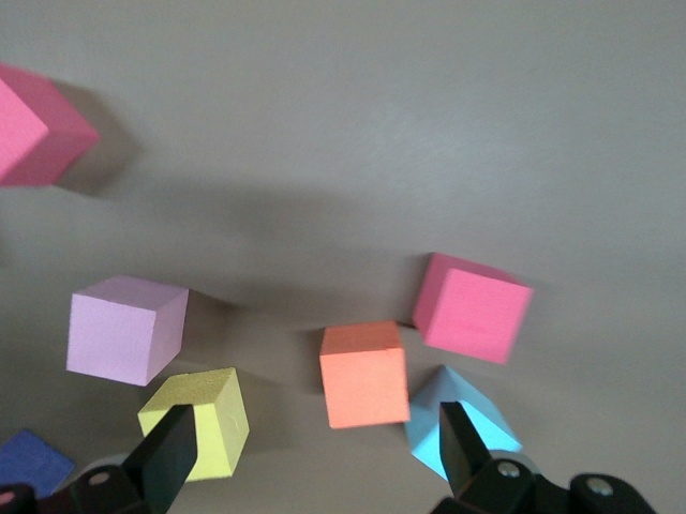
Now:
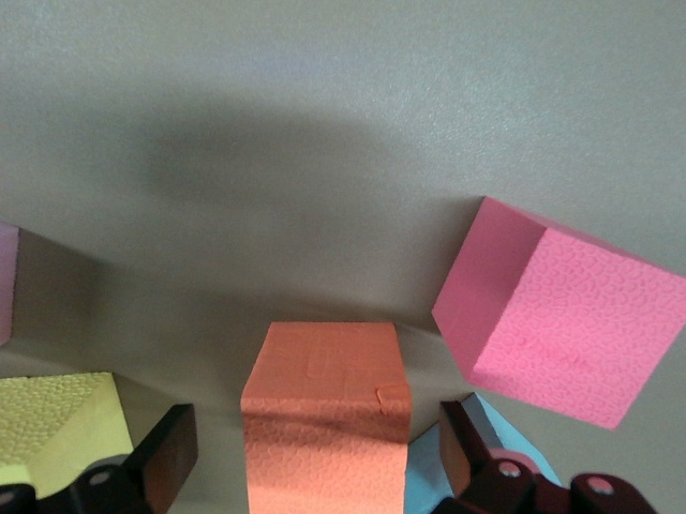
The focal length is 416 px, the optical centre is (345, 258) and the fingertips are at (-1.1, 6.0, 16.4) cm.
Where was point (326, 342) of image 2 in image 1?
[357, 331]
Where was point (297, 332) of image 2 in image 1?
[341, 329]
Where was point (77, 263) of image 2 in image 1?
[217, 306]
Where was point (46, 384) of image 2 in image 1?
[201, 375]
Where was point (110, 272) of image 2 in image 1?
[234, 309]
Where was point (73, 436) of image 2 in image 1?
[226, 396]
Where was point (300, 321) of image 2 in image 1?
[342, 325]
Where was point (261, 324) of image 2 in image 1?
[317, 333]
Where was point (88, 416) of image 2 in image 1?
[229, 388]
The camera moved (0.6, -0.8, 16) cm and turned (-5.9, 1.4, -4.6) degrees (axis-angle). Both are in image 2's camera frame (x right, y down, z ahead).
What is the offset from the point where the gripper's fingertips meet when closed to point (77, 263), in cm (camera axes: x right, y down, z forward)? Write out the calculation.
In image 1: (217, 306)
Lens distortion: small
Without the rotation = (217, 306) rotated by (5.9, -1.4, 4.6) degrees = (205, 252)
Shift in x = 205 - 77 = 128 px
Pixels from centre = 205 - 345 = -140 px
Depth = (focal length * move right - pixels from centre * move ahead) / shift = (416 * 0.6 - (-140) * 16) / 128 = (249.6 - (-2240)) / 128 = 2489.6 / 128 = 19.4 cm
Right of the camera = (x - centre x) * depth / focal length = (77 - 345) * 19.4 / 416 = -12.5 cm
Down from the camera = (y - centre y) * depth / focal length = (263 - 258) * 19.4 / 416 = 0.2 cm
Offset = (right, down, depth) - fingertips = (-12.5, 0.2, 19.4) - (-1.1, 6.0, 16.4) = (-11.4, -5.8, 3.0) cm
Would closing now pinch that exact spot? no
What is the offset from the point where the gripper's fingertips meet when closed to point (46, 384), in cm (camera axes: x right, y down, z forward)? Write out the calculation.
In image 1: (201, 375)
Lens distortion: small
Without the rotation = (201, 375) rotated by (5.9, -1.4, 4.6) degrees = (186, 319)
Shift in x = 186 - 46 = 140 px
Pixels from centre = 186 - 345 = -159 px
Depth = (focal length * move right - pixels from centre * move ahead) / shift = (416 * 0.6 - (-159) * 16) / 140 = (249.6 - (-2544)) / 140 = 2793.6 / 140 = 20.0 cm
Right of the camera ~ -14.6 cm
Down from the camera ~ 6.1 cm
Offset = (right, down, depth) - fingertips = (-14.6, 6.1, 20.0) - (-1.1, 6.0, 16.4) = (-13.5, 0.1, 3.6) cm
Would closing now pinch that exact spot? no
